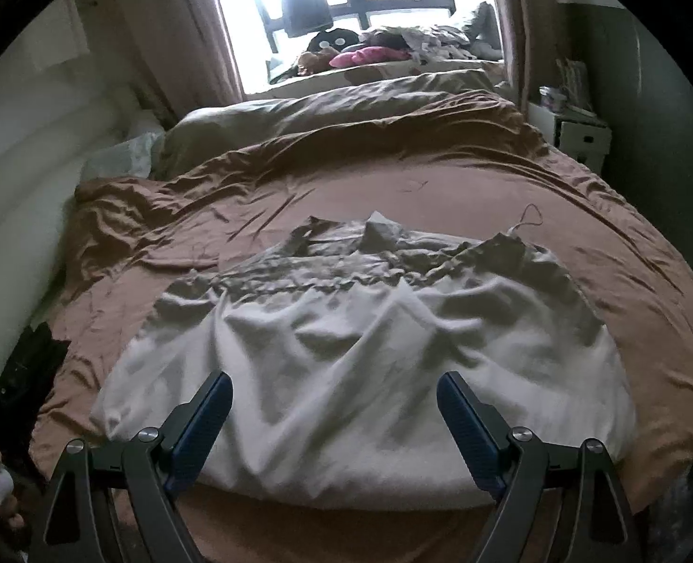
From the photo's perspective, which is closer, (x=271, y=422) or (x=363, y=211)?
(x=271, y=422)

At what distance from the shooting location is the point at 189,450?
0.070 metres

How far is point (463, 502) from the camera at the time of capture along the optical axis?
0.612 ft

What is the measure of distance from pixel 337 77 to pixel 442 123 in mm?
933

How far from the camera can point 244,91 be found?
4.721ft

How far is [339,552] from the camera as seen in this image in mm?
193

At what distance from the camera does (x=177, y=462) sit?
0.202ft

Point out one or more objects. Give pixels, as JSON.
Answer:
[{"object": "white nightstand", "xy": [578, 138]}]

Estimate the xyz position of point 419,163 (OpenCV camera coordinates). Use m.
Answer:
(0.184, -0.296, 0.695)

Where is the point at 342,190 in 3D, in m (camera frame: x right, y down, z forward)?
(-0.009, -0.209, 0.665)

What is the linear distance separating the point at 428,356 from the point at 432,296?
0.285 feet

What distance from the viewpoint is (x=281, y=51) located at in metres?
1.733

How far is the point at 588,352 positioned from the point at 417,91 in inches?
39.35

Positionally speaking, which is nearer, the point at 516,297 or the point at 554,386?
the point at 554,386

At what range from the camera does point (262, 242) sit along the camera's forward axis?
573 mm

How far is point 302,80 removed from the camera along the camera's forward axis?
1313mm

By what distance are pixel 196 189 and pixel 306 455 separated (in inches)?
34.79

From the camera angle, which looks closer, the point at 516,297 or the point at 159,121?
the point at 516,297
